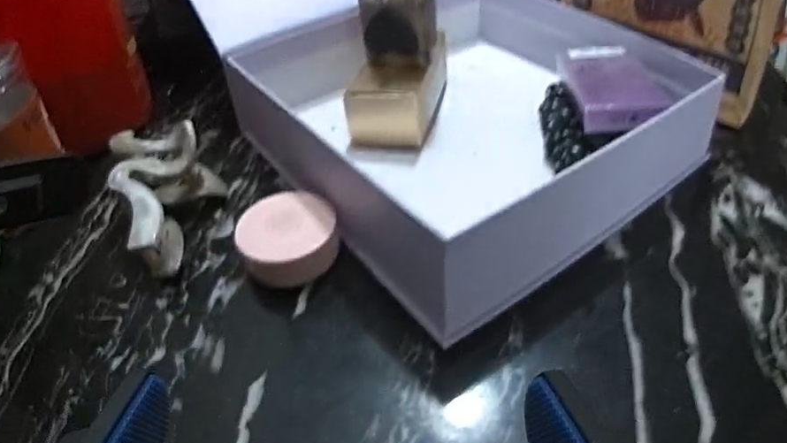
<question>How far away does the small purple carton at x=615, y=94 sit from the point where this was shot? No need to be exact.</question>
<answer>10 in</answer>
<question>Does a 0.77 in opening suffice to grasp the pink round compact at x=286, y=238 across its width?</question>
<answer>no</answer>
